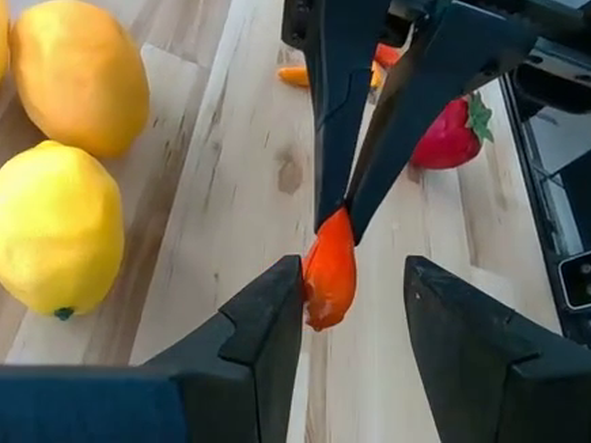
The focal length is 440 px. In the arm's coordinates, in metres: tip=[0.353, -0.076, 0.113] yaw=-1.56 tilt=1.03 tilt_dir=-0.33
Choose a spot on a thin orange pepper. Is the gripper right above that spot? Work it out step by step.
Thin orange pepper: at (329, 264)
Spot straight below the gripper: (348, 285)
Error right in the image ≈ -0.005 m
Error up in the image ≈ 0.005 m
Image right, in the arm's axes = (cos(yaw), sin(yaw)) = (cos(-1.56), sin(-1.56)) = (0.011, -1.000)
Image up, in the arm's axes = (-sin(yaw), cos(yaw)) = (1.000, 0.011)
Move = error right · image right + error up · image up = -0.005 · (0.011, -1.000) + 0.005 · (1.000, 0.011) = (0.005, 0.005) m
New position = tip + move = (0.353, -0.076) + (0.005, 0.005) = (0.358, -0.071) m
Length of the move = √(0.005² + 0.005²) = 0.007 m
Lined up (within 0.02 m)? 0.007 < 0.02, so yes
